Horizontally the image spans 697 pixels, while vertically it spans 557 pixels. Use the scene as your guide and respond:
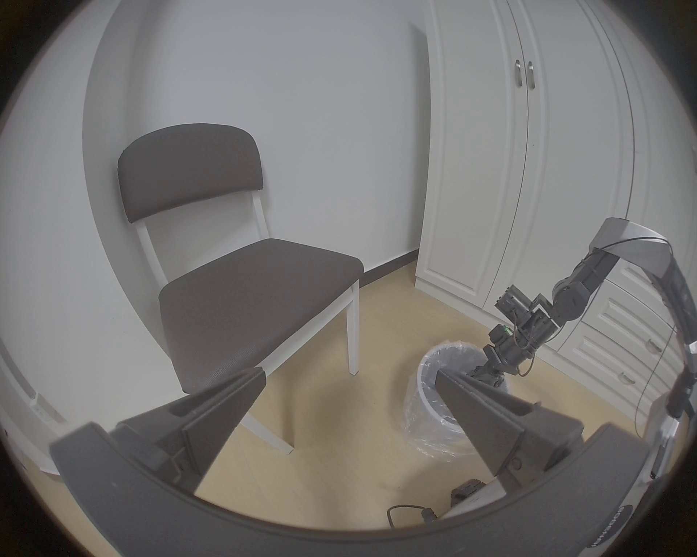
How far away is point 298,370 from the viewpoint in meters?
0.636

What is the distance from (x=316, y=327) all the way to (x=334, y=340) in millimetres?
450

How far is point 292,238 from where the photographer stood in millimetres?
714

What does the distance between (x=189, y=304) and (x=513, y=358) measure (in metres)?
0.605

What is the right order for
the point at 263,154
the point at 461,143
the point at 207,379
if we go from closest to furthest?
the point at 207,379, the point at 263,154, the point at 461,143

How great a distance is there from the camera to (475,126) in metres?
0.495

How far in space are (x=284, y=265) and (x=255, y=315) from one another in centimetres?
16.0

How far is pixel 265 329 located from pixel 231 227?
1.526ft

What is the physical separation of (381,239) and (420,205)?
41.7 centimetres

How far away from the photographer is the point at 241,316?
0.847ft

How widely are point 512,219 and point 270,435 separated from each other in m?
0.976

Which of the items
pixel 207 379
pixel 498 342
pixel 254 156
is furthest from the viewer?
pixel 254 156

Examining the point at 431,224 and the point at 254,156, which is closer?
the point at 254,156

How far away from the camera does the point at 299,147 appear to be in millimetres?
568

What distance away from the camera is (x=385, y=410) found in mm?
504

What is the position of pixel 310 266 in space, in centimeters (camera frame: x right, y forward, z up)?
(-8.0, 39.1, 2.6)

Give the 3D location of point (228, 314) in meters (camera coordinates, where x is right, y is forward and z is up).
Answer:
(-0.187, 0.261, -0.057)

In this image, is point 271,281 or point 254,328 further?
point 271,281

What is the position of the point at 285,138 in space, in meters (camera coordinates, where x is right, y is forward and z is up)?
(-0.212, 0.524, 0.473)

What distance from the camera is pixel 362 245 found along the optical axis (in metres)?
0.978

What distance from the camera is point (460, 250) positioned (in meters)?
0.761

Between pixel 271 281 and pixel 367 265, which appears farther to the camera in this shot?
pixel 367 265

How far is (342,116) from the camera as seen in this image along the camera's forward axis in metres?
0.599
